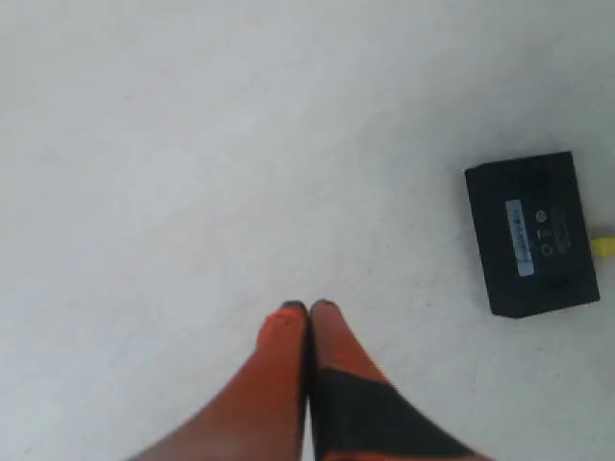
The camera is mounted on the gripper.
The longest measurement of the black network box is around 0.081 m.
The black network box sits 0.248 m from the camera.
